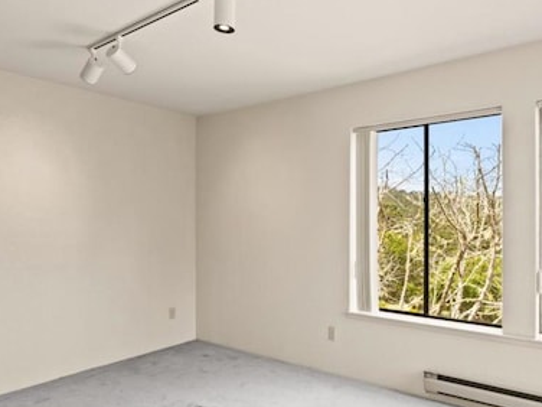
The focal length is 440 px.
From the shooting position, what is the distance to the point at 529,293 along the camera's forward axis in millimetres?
2602

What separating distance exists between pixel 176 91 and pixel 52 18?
4.73ft

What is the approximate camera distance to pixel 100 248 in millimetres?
4288

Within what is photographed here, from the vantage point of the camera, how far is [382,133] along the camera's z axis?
146 inches

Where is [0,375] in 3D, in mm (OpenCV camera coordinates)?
(-2004, 1313, 3655)

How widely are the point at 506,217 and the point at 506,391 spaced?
116 cm

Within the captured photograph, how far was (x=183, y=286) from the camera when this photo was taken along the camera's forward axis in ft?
16.2

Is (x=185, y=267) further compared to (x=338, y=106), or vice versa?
(x=185, y=267)

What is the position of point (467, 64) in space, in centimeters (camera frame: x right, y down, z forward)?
(139, -98, 296)

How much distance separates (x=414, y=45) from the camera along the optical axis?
2813 millimetres

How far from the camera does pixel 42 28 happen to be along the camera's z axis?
290 centimetres

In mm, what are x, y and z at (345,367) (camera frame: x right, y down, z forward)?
(632, 1380, 3602)

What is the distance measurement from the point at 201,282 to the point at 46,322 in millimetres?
1502

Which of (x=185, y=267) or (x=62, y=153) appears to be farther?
(x=185, y=267)

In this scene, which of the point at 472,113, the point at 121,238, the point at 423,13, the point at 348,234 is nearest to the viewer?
the point at 423,13

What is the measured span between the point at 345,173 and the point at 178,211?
2.04 meters

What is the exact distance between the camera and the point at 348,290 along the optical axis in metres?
3.63

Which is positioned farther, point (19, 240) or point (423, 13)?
point (19, 240)

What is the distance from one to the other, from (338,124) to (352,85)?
1.12ft

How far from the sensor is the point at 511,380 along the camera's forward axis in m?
2.64

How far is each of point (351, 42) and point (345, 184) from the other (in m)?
1.22

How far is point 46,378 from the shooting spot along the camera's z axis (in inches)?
153

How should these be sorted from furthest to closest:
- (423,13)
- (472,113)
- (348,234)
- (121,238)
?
1. (121,238)
2. (348,234)
3. (472,113)
4. (423,13)
